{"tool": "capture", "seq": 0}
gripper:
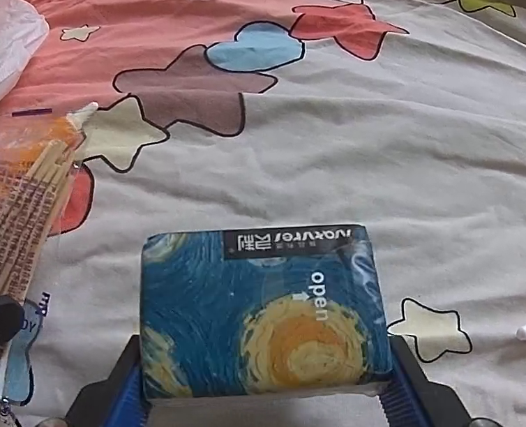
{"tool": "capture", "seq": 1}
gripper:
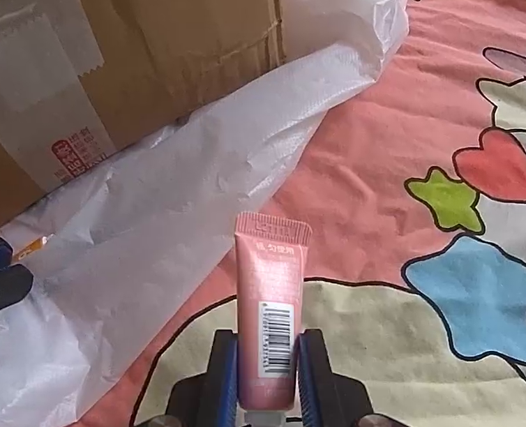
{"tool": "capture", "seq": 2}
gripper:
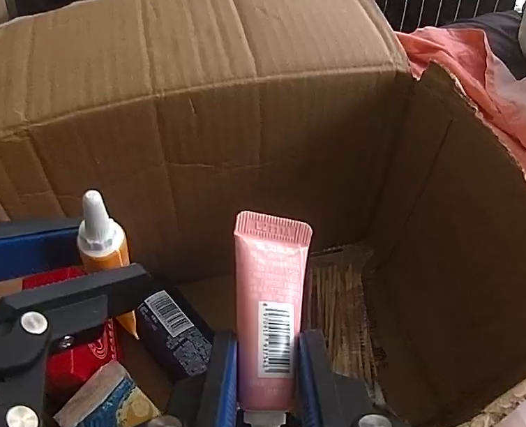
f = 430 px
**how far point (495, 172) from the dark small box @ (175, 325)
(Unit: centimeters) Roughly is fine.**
About 19 cm

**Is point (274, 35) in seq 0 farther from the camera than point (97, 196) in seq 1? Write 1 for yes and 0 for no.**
1

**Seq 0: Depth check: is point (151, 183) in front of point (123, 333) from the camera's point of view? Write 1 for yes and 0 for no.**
0

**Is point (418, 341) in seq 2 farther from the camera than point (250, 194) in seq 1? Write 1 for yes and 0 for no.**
1

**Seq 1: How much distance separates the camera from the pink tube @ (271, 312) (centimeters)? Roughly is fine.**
About 12 cm

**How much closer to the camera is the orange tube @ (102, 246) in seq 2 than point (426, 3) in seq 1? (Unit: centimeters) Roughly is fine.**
15 cm

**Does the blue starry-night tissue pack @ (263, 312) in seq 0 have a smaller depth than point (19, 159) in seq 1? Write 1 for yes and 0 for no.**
1

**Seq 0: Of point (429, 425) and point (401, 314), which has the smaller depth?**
Point (429, 425)

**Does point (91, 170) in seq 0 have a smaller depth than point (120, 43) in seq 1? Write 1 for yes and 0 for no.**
0

